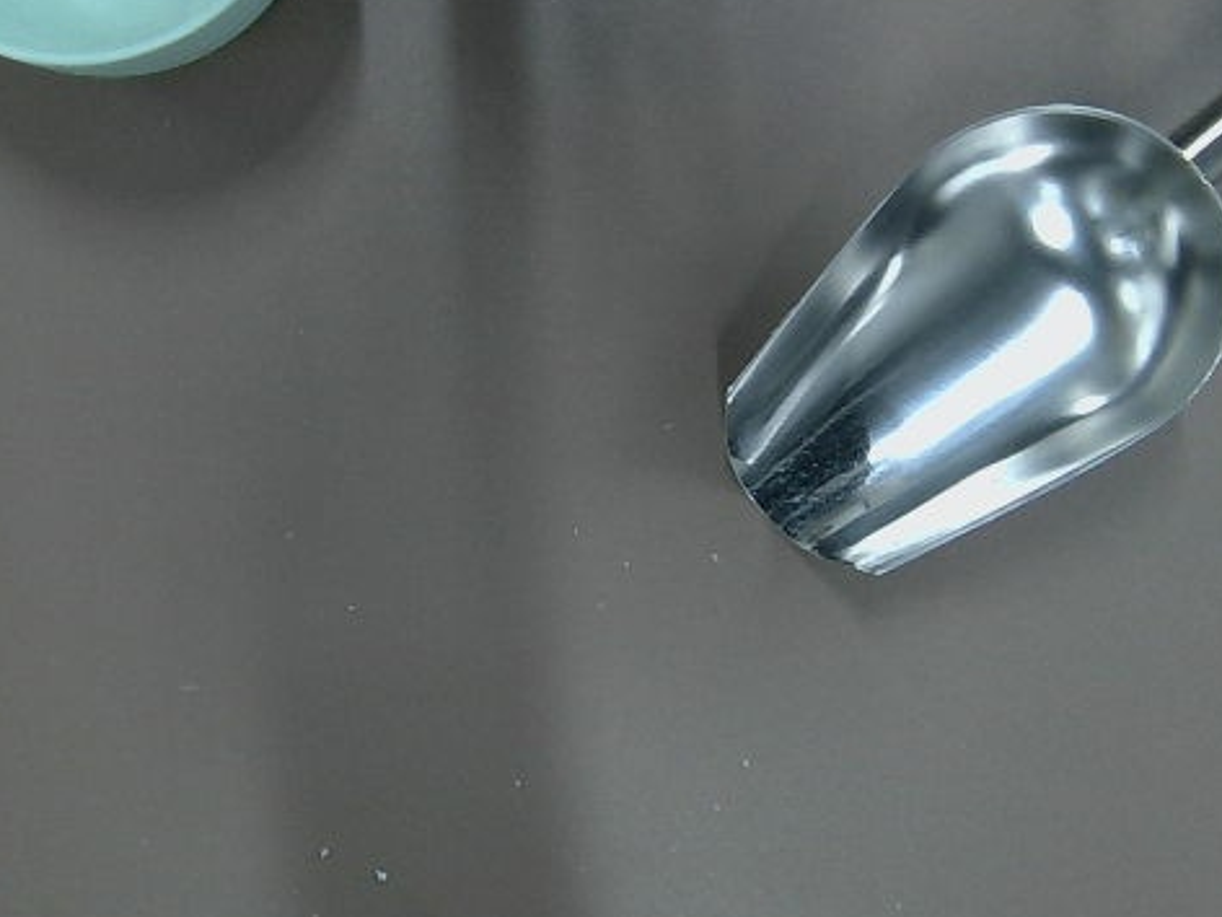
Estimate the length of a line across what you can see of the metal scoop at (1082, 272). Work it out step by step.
True size ≈ 9.7 cm
Edge pixels: (1003, 116), (1161, 425)
Size in pixels = √((1161 − 1003)² + (425 − 116)²) = 347 px
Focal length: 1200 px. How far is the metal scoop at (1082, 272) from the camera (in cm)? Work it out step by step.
Distance from the camera = focal length × true size ÷ size in pixels = 1200 × 9.7 ÷ 347 = 33.5 cm
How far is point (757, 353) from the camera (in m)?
0.355
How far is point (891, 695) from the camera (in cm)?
36.5
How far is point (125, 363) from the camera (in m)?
0.387
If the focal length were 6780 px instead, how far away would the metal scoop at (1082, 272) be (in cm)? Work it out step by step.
Distance from the camera = focal length × true size ÷ size in pixels = 6780 × 9.7 ÷ 347 = 189.5 cm
